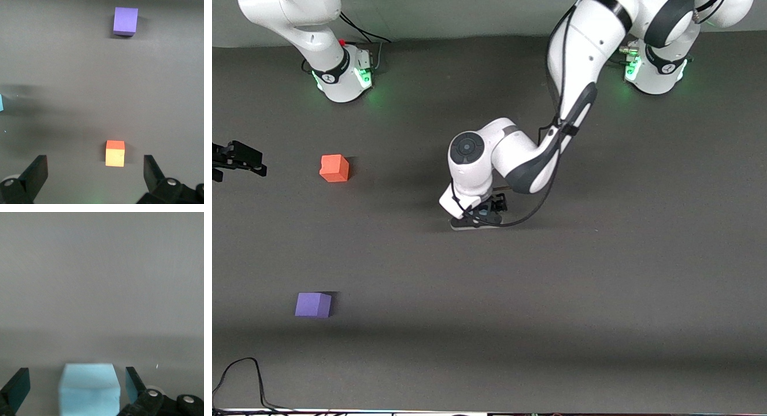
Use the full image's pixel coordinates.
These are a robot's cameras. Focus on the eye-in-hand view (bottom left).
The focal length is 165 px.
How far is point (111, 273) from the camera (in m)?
0.211
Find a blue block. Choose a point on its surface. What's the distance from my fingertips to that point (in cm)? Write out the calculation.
Where the fingertips would meet: at (78, 378), depth ≈ 16.4 cm
Blue block: at (89, 388), depth ≈ 16.7 cm
Forward = object depth - fingertip depth = 16.7 - 16.4 = 0.3 cm
Right of the fingertips ≈ 1.2 cm
Down from the fingertips ≈ 1.2 cm
Total distance = sqrt(forward^2 + right^2 + down^2) = sqrt(0.3^2 + 1.2^2 + 1.2^2) = 1.7 cm
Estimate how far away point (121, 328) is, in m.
0.218
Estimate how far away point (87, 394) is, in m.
0.166
